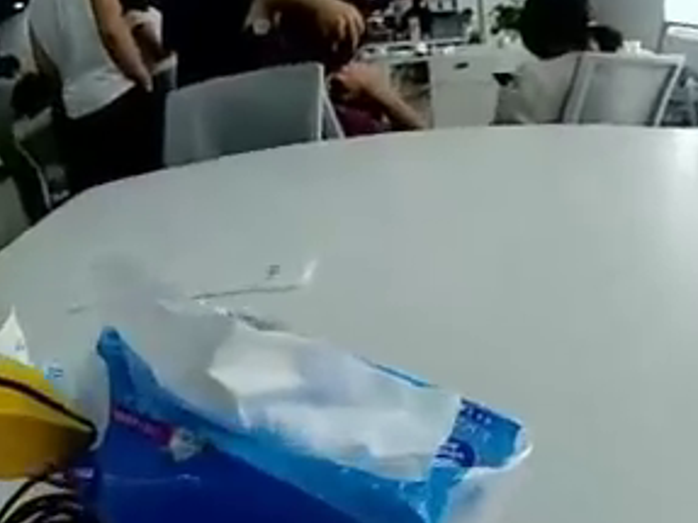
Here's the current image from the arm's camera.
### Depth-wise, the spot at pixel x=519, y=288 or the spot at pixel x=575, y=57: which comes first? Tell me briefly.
The spot at pixel x=519, y=288, by the look of it.

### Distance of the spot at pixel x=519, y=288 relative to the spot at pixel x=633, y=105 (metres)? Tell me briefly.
Just about 1.179 m.

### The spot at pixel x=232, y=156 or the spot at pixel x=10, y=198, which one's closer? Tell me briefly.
Looks like the spot at pixel x=232, y=156.

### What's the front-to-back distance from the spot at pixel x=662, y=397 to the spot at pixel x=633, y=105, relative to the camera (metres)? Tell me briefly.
About 0.996 m further away.

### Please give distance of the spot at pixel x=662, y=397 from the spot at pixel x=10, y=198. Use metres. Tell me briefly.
Best guess: 4.619 m.

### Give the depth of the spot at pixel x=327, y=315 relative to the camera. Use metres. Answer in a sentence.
That's 0.442 m.

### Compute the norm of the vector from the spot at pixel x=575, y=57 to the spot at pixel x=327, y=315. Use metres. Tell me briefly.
Somewhere around 1.165 m.

